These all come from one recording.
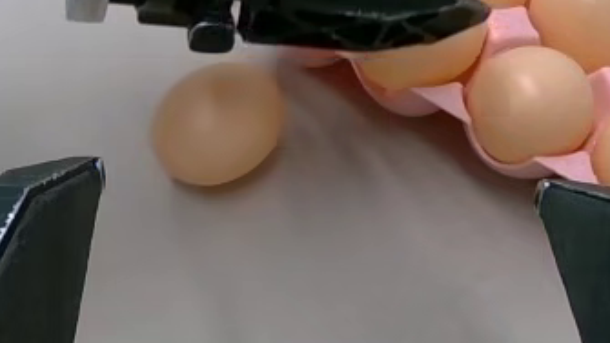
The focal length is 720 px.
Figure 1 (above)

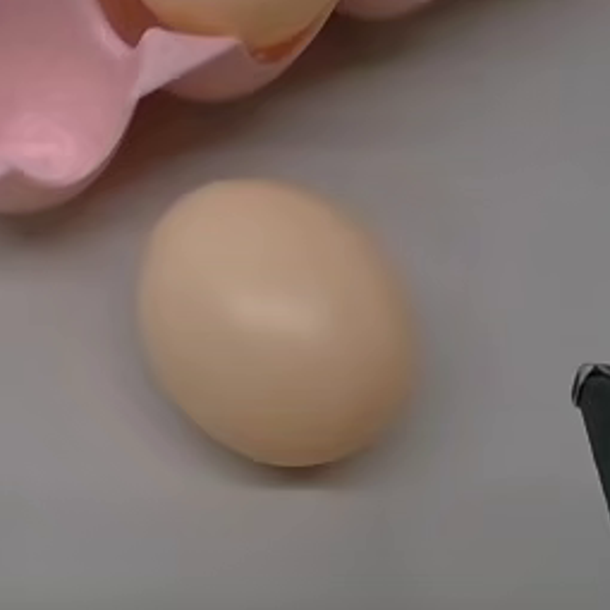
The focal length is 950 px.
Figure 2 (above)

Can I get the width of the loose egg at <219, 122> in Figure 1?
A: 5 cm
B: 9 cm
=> A
